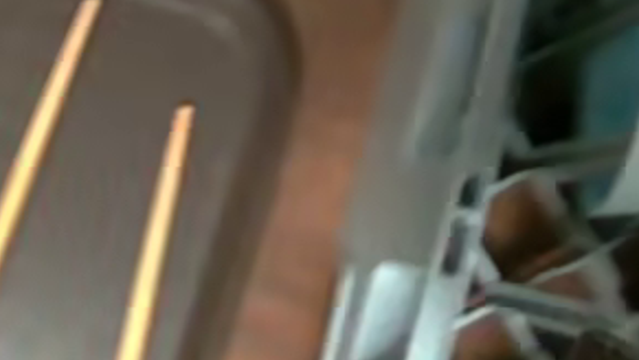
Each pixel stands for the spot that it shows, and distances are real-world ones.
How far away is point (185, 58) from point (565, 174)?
152 mm

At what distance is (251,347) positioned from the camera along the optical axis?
0.934ft

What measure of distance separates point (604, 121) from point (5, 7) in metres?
0.235

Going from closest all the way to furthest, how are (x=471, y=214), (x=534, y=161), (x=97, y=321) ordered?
(x=471, y=214), (x=97, y=321), (x=534, y=161)

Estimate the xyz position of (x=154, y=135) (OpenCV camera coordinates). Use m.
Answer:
(-0.067, -0.018, 0.282)

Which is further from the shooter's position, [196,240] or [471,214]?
[196,240]

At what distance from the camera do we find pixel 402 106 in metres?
0.266

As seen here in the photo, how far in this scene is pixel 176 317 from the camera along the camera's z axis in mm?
279

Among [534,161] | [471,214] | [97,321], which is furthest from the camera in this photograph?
[534,161]

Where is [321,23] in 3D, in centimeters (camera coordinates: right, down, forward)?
(0.0, -6.6, 30.0)

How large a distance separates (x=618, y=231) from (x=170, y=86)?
7.18 inches

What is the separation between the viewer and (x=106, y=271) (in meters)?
0.276

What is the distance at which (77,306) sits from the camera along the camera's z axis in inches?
10.75

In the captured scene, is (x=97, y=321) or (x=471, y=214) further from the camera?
(x=97, y=321)

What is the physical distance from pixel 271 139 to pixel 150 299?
8.0cm

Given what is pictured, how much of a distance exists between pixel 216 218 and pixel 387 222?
0.245 feet

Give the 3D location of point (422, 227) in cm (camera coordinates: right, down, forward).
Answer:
(2.8, 1.3, 21.3)

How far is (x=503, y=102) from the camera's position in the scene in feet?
0.685

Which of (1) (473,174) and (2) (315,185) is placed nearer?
(1) (473,174)

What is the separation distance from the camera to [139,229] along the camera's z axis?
0.279 m

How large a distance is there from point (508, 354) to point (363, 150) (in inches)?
3.81

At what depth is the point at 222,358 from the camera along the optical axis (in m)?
0.282

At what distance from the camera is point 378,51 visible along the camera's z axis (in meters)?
0.304
